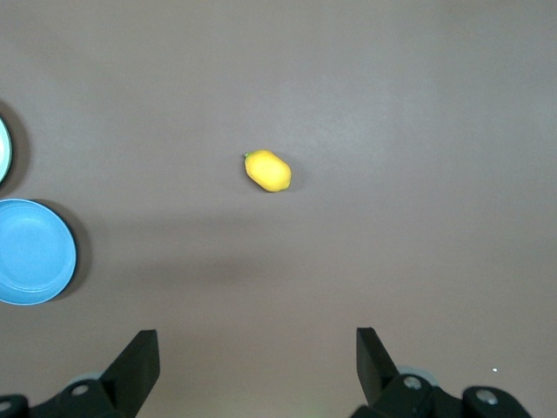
Where along the depth axis is the point at <354, 145>, counting from the camera in millimeters? The camera's distance to the point at <354, 145> comes out to 616 mm.
Please compute the straight-line distance between the point at <154, 178> and the point at <308, 17>. (Unit: millimeters) From the point at <154, 178> to the point at <308, 17> it is 397 mm.
What depth does the camera see the point at <439, 392> at in millimeters? The point at <439, 392> sits 104 mm from the camera.
How far into the scene is the point at <154, 178>, counting from the camera in millimeters? The point at <154, 178> appears at a camera distance of 621 mm.
Where along the depth axis is the point at <176, 341>, counting from the camera in millimeters? Along the camera's viewing axis, the point at <176, 341> is 664 mm out.
The point at <479, 53> closer than 1000 mm to the lens? yes
Depth of the point at <371, 264> from the viewer in millimeters? The range from the camera to the point at <371, 264> is 645 mm.
is the point at <308, 17> closer than 800 mm to the camera yes
